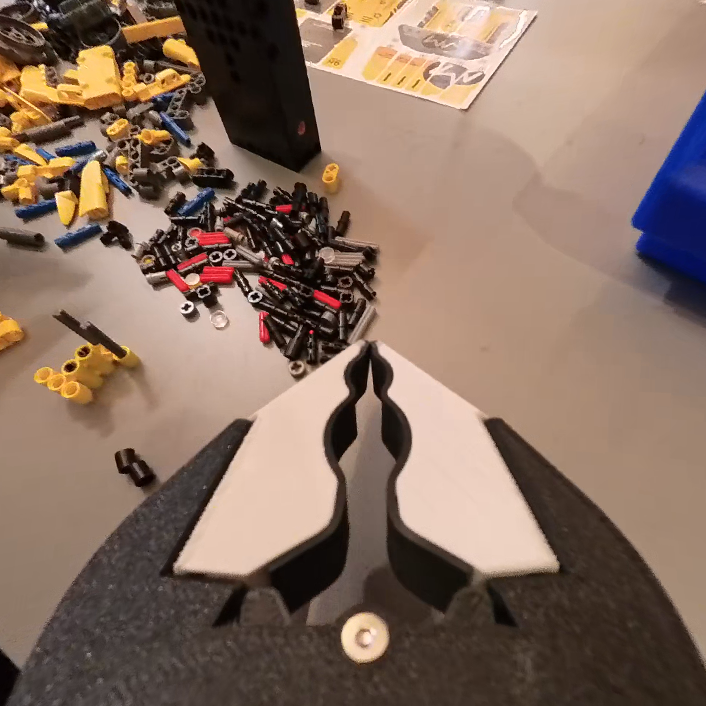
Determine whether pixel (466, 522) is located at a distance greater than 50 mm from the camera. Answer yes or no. Yes.
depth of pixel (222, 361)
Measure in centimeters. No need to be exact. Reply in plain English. Pixel (222, 361) sits 19 cm from the camera.
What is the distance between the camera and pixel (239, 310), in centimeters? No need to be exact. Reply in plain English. The depth of pixel (239, 310) is 21 cm.
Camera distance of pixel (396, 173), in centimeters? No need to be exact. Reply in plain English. From the viewpoint of this photo, pixel (396, 173) is 24 cm away.
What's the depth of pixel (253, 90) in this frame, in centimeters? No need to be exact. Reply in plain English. The depth of pixel (253, 90) is 22 cm.
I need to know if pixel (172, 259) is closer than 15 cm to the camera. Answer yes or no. No.
